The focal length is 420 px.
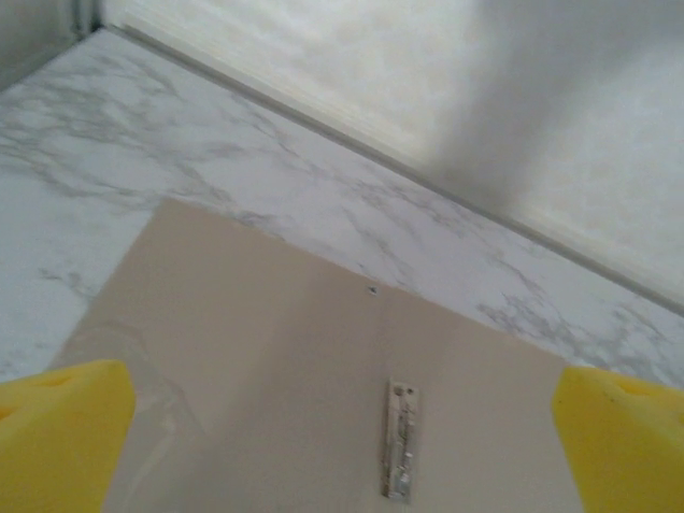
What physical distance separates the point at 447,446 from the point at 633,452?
1.122 feet

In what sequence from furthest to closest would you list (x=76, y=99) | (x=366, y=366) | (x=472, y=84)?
(x=472, y=84), (x=76, y=99), (x=366, y=366)

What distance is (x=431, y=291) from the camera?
0.483 meters

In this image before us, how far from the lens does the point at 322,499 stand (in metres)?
0.313

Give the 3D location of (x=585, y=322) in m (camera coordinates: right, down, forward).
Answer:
(0.329, 0.089, 0.567)

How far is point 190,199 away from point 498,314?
1.224 feet

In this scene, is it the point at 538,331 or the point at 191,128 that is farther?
the point at 538,331

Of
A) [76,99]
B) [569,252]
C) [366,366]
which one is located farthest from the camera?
[569,252]

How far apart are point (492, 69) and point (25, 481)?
0.539 metres

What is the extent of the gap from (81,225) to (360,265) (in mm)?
270

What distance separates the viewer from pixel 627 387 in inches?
3.13

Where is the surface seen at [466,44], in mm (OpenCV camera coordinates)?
(140, -239, 472)

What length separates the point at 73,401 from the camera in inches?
2.97

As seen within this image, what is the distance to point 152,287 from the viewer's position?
0.354m

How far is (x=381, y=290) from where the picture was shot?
0.452 m

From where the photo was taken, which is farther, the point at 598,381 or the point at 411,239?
the point at 411,239

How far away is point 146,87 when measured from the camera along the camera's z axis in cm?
48.9

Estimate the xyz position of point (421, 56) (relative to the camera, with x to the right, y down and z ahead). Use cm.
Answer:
(9.3, -23.6, 49.3)

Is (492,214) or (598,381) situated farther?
(492,214)

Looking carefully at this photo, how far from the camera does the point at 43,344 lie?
29.8 cm

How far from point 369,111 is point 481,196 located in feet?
0.684

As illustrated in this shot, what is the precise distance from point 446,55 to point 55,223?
1.442ft

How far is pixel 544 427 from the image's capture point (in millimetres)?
437
